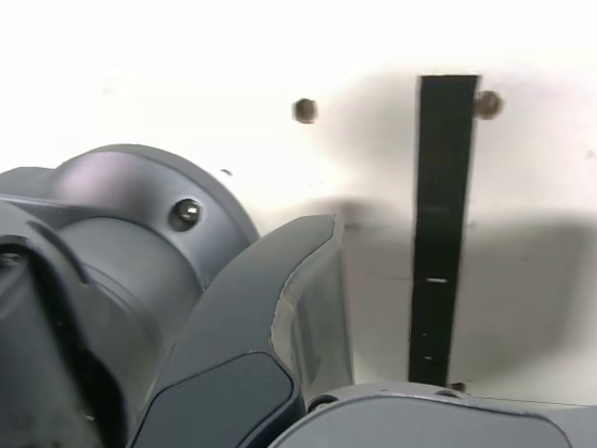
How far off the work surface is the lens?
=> Approximately 0.155 m.
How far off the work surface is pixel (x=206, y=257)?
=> Approximately 0.019 m.
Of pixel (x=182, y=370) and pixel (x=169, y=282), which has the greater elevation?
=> Pixel (x=182, y=370).
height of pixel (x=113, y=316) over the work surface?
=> Approximately 0.064 m.
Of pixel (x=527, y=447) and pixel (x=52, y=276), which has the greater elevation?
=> Pixel (x=527, y=447).
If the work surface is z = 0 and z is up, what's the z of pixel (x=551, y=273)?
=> Approximately 0.000 m.
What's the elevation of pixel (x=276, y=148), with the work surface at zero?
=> Approximately 0.000 m.
